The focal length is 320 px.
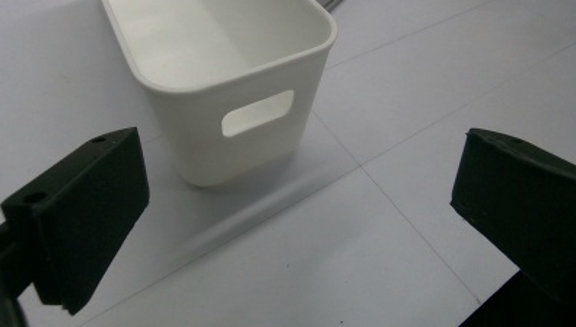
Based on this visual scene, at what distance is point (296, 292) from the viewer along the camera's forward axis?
0.176 m

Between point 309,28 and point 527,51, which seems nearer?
point 309,28

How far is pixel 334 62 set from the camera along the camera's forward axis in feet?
0.934

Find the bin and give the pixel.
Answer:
(226, 72)

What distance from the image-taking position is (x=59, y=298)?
60mm

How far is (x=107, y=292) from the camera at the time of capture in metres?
0.166

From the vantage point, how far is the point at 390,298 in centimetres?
17.9

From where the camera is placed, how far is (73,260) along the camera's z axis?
6.1 cm

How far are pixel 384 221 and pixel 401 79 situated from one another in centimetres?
13.8

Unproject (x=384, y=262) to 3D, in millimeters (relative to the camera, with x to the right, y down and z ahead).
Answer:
(57, 59, 190)

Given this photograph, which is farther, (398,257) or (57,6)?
(57,6)

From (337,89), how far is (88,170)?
22.6 centimetres

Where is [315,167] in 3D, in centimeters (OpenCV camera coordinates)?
(1.9, 0.3, 22.2)

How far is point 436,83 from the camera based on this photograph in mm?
280

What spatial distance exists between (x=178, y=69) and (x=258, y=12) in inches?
3.45

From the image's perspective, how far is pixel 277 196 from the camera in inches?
8.16

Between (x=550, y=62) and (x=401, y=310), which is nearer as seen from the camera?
(x=401, y=310)

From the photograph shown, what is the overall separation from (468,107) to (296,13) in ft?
0.577
